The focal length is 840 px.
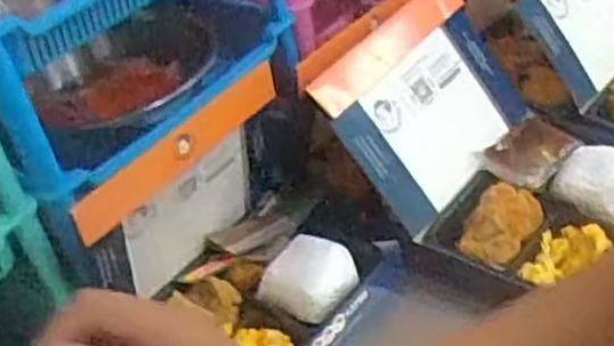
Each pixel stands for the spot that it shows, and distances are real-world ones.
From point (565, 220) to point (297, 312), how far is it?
0.26 m

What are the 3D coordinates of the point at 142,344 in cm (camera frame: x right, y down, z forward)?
(-7.2, 7.5, 37.5)

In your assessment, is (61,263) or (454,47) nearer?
(61,263)

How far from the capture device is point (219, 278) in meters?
0.77

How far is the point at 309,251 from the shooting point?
765mm

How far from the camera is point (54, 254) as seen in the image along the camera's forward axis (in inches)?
27.32

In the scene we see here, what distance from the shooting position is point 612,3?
942mm

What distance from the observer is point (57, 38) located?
0.63 m

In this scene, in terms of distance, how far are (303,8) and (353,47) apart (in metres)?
0.09

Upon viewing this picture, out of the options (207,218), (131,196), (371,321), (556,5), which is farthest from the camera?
(556,5)

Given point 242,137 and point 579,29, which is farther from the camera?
point 579,29

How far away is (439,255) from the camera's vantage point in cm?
75.4

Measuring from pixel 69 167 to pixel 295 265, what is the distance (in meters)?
0.21

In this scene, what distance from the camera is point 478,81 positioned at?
85.0cm

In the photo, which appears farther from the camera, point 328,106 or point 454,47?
point 454,47

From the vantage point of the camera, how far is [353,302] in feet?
2.40

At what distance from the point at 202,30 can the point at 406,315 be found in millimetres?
343

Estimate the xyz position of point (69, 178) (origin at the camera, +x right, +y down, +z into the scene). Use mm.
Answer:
(-184, 4, 669)

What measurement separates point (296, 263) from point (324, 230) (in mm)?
41

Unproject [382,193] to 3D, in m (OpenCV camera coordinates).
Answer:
(0.070, 0.019, 0.773)

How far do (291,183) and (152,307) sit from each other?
1.478ft

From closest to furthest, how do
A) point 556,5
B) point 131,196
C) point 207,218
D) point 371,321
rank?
point 131,196, point 371,321, point 207,218, point 556,5

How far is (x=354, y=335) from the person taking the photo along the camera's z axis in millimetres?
717
